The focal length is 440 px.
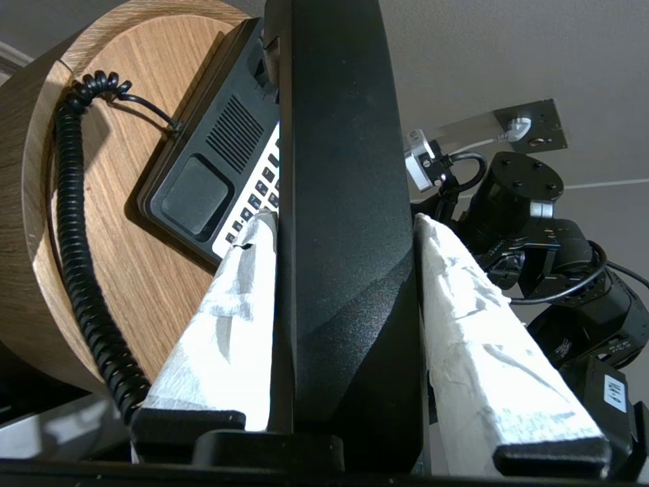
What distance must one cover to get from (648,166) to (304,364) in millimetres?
953

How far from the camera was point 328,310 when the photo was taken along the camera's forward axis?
0.322 feet

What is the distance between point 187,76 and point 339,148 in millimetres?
324

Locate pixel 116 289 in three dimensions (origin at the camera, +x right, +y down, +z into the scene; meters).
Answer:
(-0.158, 0.035, 0.327)

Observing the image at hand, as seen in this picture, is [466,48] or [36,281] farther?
[466,48]

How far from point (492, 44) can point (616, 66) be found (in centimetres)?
16.9

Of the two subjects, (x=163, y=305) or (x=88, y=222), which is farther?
(x=163, y=305)

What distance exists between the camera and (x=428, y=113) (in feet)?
2.542

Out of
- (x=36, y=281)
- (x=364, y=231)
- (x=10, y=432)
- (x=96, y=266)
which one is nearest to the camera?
(x=364, y=231)

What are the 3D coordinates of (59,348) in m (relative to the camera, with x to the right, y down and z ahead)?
(-0.184, 0.073, 0.295)

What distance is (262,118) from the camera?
0.397 metres

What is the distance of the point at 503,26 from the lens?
0.559 metres

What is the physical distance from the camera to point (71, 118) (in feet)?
0.969

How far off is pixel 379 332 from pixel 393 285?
0.036ft

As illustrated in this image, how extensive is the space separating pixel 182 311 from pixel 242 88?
20.1cm

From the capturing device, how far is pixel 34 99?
11.16 inches

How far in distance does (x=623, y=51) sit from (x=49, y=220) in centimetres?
67.3

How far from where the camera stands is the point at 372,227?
0.108 metres

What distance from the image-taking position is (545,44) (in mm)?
581

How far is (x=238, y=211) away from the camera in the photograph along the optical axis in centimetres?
38.6

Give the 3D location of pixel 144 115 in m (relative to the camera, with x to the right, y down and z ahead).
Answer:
(-0.146, -0.104, 0.351)

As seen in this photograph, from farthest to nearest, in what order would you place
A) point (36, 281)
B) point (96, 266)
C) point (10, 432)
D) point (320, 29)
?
1. point (10, 432)
2. point (96, 266)
3. point (36, 281)
4. point (320, 29)

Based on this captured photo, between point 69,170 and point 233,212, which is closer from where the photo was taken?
point 69,170
